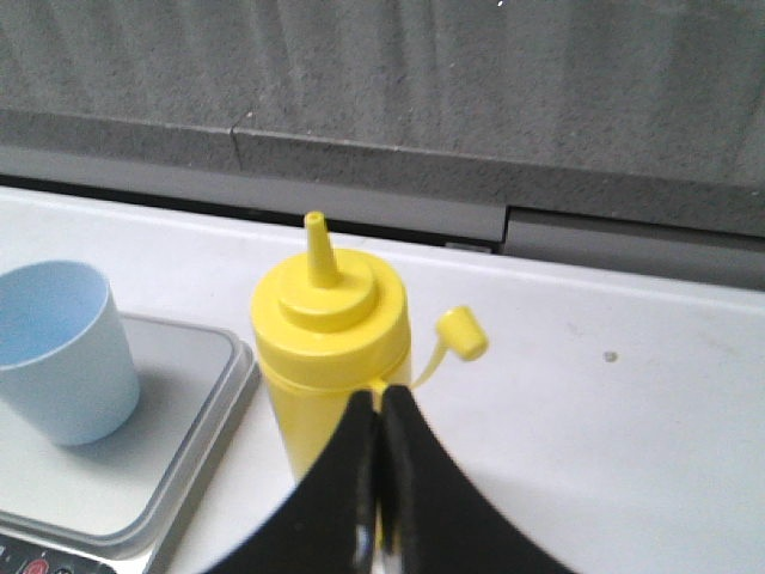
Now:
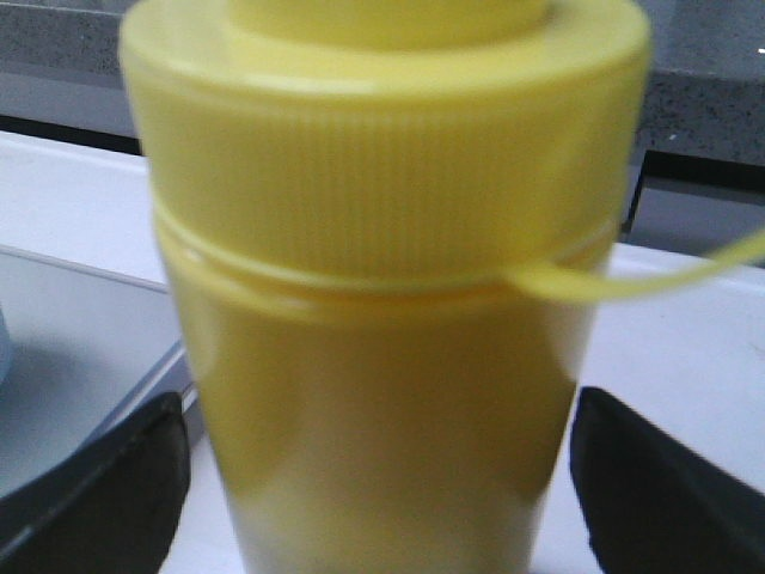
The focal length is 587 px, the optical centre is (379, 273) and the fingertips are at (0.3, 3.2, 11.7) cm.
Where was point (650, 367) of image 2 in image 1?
[506, 343]
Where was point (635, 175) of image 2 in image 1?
[501, 215]
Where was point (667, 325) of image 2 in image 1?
[519, 314]
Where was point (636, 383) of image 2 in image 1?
[496, 355]
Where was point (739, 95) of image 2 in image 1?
[550, 174]
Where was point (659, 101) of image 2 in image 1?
[505, 178]
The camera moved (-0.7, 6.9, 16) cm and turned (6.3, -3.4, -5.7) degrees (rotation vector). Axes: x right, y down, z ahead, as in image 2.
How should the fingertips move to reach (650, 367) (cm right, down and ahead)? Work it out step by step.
In image 1: (506, 343)
Lens distortion: small
Corrected for the turn = (506, 343) rotated by (-6.3, 3.4, 5.7) degrees = (535, 426)
Parallax in x = 535 - 650 = -115 px
Pixels from centre = 535 - 379 = 156 px
Depth = (focal length · move right - pixels from centre · move ahead) / parallax = (587 · (-0.7) - 156 · 16) / (-115) = (-410.9 - 2496) / (-115) = -2906.9 / (-115) = 25.3 cm
Right of the camera = (x - centre x) · depth / focal length = (650 - 379) · 25.3 / 587 = 11.7 cm
Down from the camera = (y - centre y) · depth / focal length = (367 - 273) · 25.3 / 587 = 4.1 cm
From the fingertips = (right, down, depth) - fingertips = (11.7, 4.1, 25.3) - (0.3, 3.2, 11.7) = (11.4, 0.9, 13.6) cm
Would closing now pinch that exact spot? no
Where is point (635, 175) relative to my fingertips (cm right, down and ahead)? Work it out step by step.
In image 1: (501, 215)
Lens distortion: small
Corrected for the turn = (501, 215) rotated by (-6.3, 3.4, 5.7) degrees = (539, 294)
Parallax in y = 294 - 175 = 119 px
Pixels from centre = 294 - 273 = 21 px
Depth = (focal length · move down - pixels from centre · move ahead) / parallax = (587 · 6.9 - 21 · 16) / 119 = (4050.3 - 336) / 119 = 3714.3 / 119 = 31.2 cm
Right of the camera = (x - centre x) · depth / focal length = (635 - 379) · 31.2 / 587 = 13.6 cm
Down from the camera = (y - centre y) · depth / focal length = (175 - 273) · 31.2 / 587 = -5.2 cm
From the fingertips = (right, down, depth) - fingertips = (13.6, -5.2, 31.2) - (0.3, 3.2, 11.7) = (13.3, -8.4, 19.5) cm
Would closing now pinch that exact spot? no
